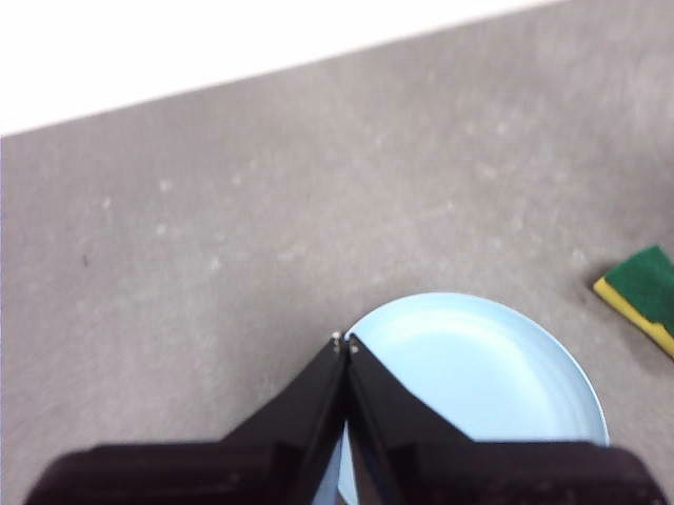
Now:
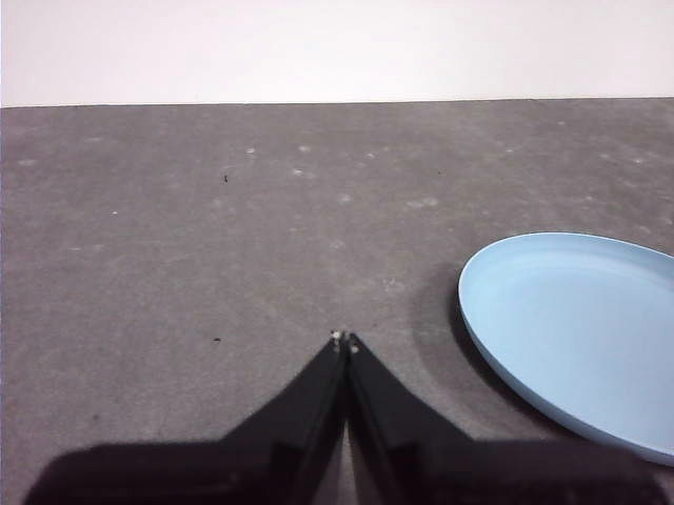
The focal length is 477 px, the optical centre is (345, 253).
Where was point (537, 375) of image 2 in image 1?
hidden
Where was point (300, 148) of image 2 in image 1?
[161, 186]
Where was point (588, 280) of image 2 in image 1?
[437, 341]
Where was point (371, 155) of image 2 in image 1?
[237, 180]
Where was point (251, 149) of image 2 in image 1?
[107, 201]
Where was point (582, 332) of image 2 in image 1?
hidden
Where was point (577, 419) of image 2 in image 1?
out of view
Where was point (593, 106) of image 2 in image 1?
[465, 39]
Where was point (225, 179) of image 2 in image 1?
[85, 262]
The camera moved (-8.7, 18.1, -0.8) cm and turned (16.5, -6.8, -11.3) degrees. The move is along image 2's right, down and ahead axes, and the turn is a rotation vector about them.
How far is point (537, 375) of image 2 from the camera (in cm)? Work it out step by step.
Same point in image 1: hidden, so can't triangulate
Depth: about 28.0 cm
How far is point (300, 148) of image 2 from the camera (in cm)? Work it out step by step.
Same point in image 1: (161, 186)
Lens distortion: small
Corrected for the turn = (161, 186) rotated by (-16.5, 6.8, 11.3) degrees = (227, 296)
Parallax in y = 296 - 148 = 148 px
Pixels from centre = 296 - 253 = 43 px
Depth = (focal length * move down - pixels from centre * move ahead) / parallax = (477 * 18.1 - 43 * (-0.8)) / 148 = (8633.7 - (-34.4)) / 148 = 8668.1 / 148 = 58.6 cm
